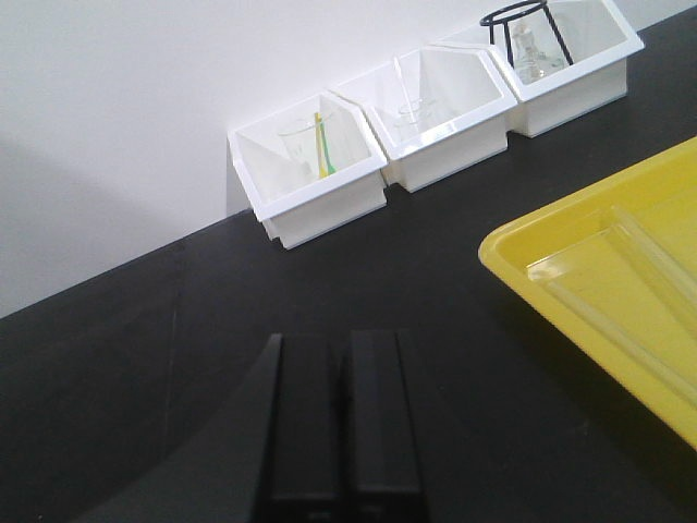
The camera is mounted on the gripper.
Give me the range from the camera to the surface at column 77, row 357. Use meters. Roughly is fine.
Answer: ~0.57 meters
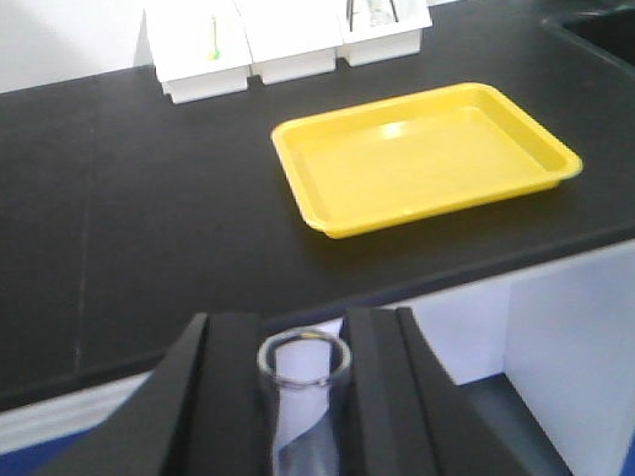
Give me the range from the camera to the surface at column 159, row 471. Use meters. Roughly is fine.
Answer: ~0.07 meters
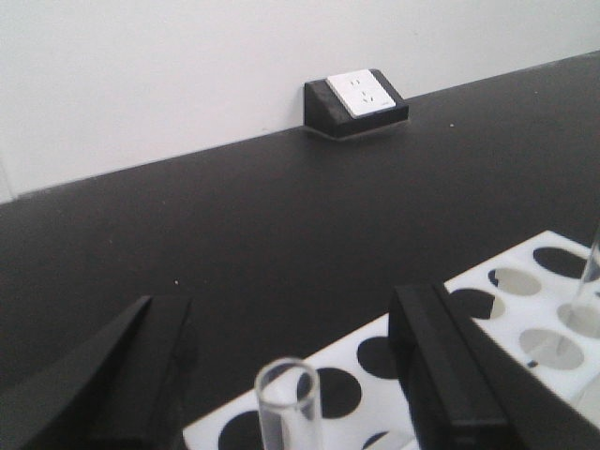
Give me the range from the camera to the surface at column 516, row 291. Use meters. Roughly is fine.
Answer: ~0.23 meters
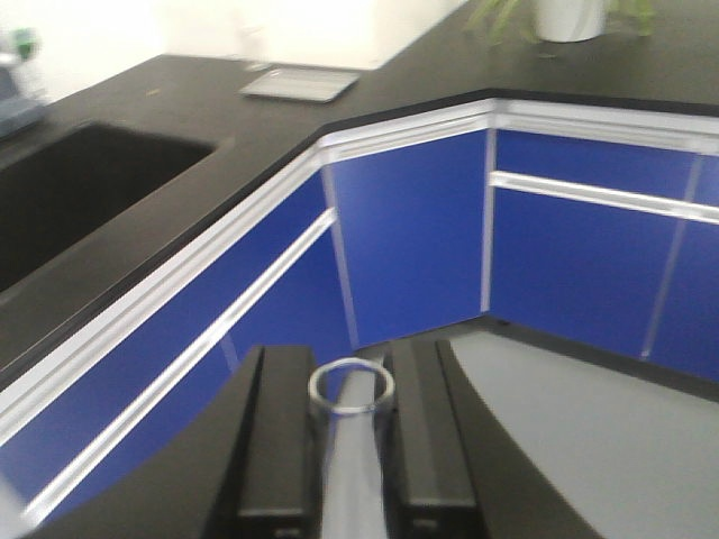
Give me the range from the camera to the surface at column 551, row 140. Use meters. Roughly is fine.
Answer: ~1.13 meters
